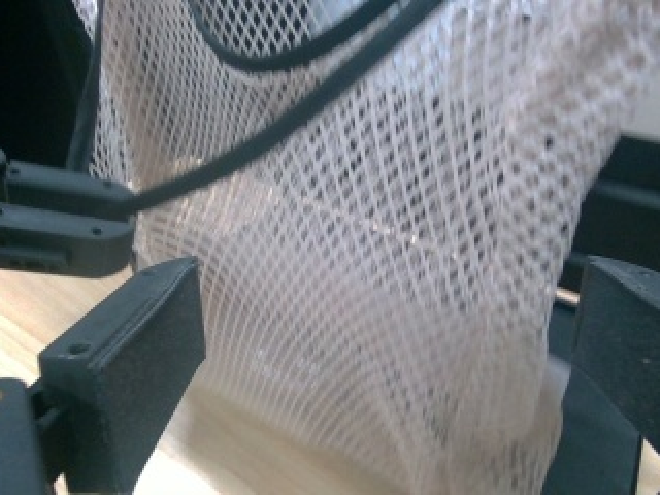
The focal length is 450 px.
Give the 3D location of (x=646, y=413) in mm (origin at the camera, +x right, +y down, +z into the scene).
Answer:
(55, 29, 75)

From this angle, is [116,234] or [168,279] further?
[116,234]

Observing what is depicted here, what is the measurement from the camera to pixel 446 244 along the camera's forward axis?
0.556ft

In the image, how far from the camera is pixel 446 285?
0.174 meters

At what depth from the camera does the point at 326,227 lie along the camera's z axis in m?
0.195

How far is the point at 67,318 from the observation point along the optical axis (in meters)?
0.406

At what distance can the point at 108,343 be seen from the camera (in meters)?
0.064

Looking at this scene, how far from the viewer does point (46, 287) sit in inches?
17.37

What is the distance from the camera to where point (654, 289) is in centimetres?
7.6

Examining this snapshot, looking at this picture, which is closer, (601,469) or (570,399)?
(601,469)

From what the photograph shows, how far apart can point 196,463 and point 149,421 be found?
0.254 m

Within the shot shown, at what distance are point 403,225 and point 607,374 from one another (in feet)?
0.333

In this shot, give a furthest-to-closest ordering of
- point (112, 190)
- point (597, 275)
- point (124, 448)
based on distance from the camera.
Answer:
point (112, 190), point (597, 275), point (124, 448)

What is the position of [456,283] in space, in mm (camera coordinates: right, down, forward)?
(49, 14, 172)

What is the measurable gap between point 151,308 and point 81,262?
0.301 feet

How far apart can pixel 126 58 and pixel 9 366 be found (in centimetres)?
28.6

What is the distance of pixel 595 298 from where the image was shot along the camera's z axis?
0.285 ft

